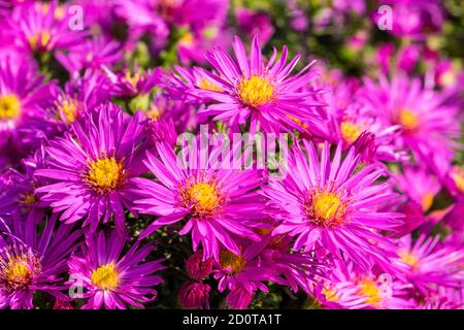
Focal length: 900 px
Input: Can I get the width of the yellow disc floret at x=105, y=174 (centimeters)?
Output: about 1.0cm
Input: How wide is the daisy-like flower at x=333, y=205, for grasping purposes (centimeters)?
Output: about 3.5cm
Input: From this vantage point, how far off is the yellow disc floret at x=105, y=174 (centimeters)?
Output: about 23.4cm
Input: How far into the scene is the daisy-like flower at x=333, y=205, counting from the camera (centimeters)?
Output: about 23.2cm
